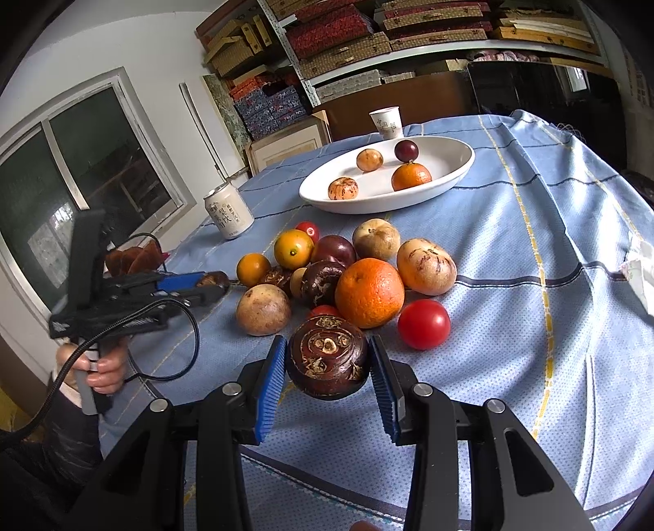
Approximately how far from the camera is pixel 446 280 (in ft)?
0.494

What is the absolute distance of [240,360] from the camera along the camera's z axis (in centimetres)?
18.7

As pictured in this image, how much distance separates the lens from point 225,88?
4.437ft

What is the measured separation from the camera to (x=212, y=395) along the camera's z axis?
0.069 m

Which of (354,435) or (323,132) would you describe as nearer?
(354,435)

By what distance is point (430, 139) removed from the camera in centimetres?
35.4

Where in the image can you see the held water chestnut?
[326,362]

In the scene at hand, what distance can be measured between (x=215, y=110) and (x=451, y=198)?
1.791 m

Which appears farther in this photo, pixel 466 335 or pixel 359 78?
pixel 359 78

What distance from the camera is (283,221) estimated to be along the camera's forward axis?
382 millimetres

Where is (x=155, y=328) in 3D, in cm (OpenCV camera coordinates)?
(-13.5, 3.9, 16.0)

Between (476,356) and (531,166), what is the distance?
0.280 metres

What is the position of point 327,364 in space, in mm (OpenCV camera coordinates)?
(0, 36, 103)

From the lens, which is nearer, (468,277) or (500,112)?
(468,277)

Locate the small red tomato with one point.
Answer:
[325, 311]

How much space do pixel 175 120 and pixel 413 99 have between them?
1415mm

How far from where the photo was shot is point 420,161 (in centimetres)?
35.5

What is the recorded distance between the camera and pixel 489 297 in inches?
5.80

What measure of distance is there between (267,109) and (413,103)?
3.247 ft
